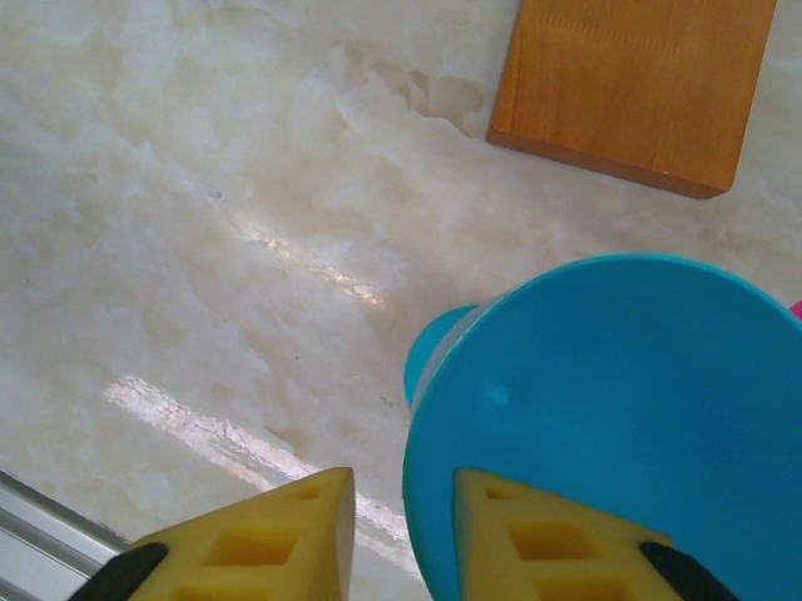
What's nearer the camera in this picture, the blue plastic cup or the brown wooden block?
the blue plastic cup
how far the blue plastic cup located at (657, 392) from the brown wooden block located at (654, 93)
17.6 cm
